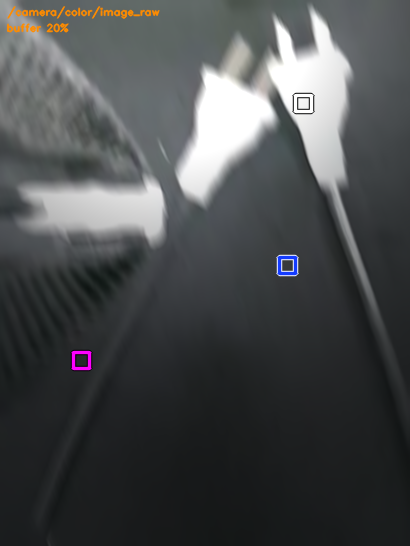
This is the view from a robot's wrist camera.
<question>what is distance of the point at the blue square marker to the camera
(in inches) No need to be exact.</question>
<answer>7</answer>
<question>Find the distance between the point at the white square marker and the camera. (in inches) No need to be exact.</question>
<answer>7</answer>
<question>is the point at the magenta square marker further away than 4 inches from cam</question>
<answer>yes</answer>
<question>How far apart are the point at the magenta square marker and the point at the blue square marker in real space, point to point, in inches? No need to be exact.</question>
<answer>3</answer>
